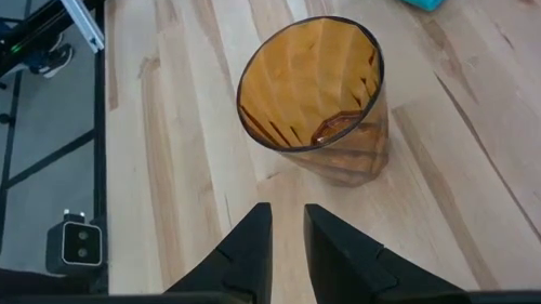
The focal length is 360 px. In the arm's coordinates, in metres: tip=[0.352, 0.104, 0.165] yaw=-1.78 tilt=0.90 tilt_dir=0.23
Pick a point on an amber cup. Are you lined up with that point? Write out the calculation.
Amber cup: pixel (311, 89)
Where the gripper would land if it went straight down: (394, 276)
Gap right in the image ≈ -0.032 m
Gap up in the image ≈ 0.132 m
Image right, in the arm's axes = (cos(yaw), sin(yaw)) = (cos(-1.78), sin(-1.78)) = (-0.208, -0.978)
Image up, in the arm's axes = (-sin(yaw), cos(yaw)) = (0.978, -0.208)
Move = gap right · image right + gap up · image up = -0.032 · (-0.208, -0.978) + 0.132 · (0.978, -0.208) = (0.136, 0.004) m
New position = tip + move = (0.352, 0.104) + (0.136, 0.004) = (0.488, 0.108) m
Length of the move = √(0.136² + 0.004²) = 0.136 m
Lined up (within 0.02 m)? 0.136 ≥ 0.02, so no
